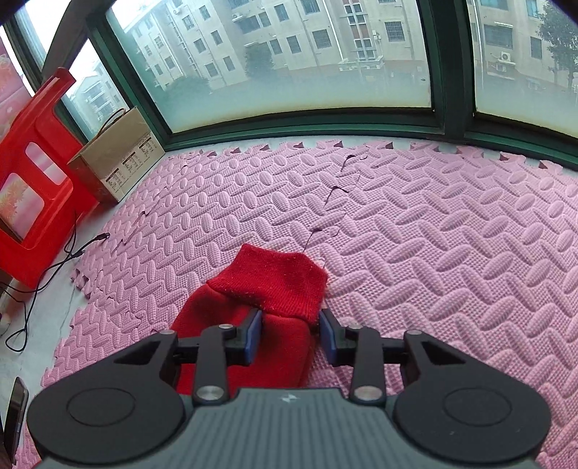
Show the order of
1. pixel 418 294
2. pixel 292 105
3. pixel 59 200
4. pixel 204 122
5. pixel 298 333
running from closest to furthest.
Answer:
1. pixel 298 333
2. pixel 418 294
3. pixel 292 105
4. pixel 204 122
5. pixel 59 200

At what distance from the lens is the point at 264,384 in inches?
5.27

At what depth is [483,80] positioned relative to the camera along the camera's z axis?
0.207m

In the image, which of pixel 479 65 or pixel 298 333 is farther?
pixel 479 65

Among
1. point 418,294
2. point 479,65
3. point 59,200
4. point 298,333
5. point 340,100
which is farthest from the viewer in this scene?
point 59,200

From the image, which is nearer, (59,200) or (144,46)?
(144,46)

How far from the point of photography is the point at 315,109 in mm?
371

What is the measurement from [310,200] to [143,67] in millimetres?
504

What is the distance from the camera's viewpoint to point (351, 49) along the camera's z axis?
26.8 centimetres

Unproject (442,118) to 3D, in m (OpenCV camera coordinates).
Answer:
(0.181, -0.155, 0.250)

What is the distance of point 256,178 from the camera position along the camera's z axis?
1.008 ft

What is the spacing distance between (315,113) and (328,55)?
94mm

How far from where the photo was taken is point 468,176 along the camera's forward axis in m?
0.207

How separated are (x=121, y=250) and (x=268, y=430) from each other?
366mm

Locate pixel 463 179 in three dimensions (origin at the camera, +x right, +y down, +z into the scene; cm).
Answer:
(16.3, -6.6, 20.6)

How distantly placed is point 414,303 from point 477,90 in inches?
10.96

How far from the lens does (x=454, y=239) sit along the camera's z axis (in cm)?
17.5

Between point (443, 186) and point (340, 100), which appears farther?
point (340, 100)

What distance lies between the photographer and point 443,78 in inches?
8.30

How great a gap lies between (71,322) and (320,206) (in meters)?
0.360

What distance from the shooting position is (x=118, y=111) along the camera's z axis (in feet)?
1.667

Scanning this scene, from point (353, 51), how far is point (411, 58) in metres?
0.075

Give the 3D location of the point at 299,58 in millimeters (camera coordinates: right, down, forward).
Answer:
(16, -271, 309)
